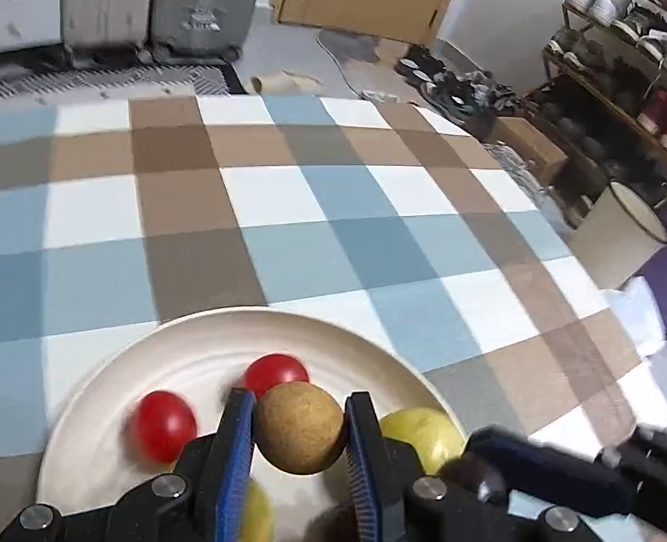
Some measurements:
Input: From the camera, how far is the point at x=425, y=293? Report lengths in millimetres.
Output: approximately 304 mm
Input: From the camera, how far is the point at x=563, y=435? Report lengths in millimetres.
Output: approximately 258 mm
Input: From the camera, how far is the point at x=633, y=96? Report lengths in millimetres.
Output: approximately 1156 mm
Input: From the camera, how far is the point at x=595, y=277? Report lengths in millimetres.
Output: approximately 1173 mm
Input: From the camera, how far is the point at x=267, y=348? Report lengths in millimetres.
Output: approximately 219 mm
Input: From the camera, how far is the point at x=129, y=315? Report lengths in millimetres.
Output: approximately 224 mm
